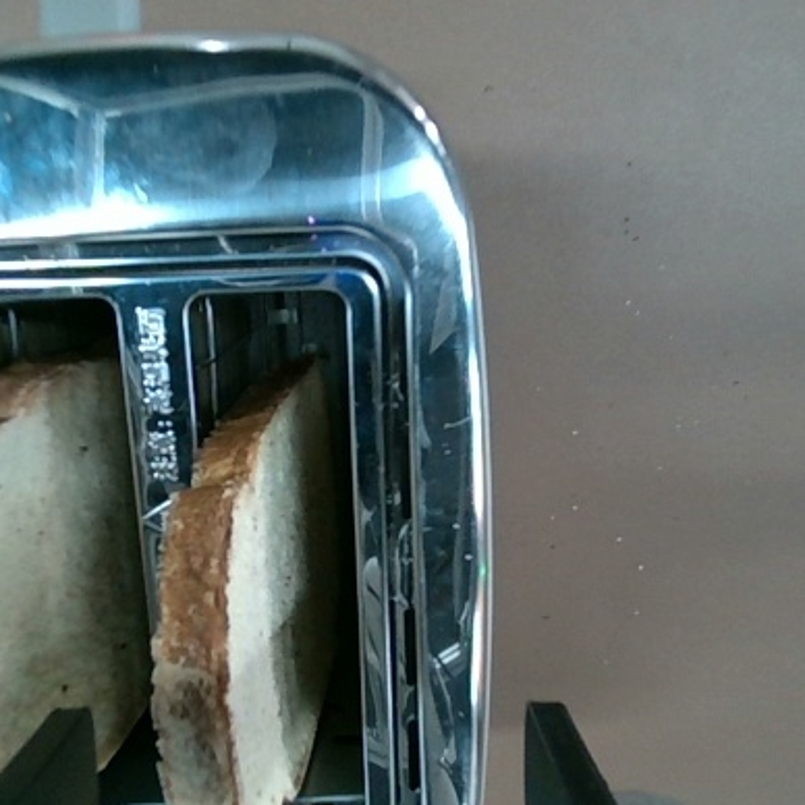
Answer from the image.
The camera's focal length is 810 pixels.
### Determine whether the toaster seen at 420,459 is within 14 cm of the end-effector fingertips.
yes

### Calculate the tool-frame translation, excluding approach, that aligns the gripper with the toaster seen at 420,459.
right 2.3 cm and up 5.2 cm

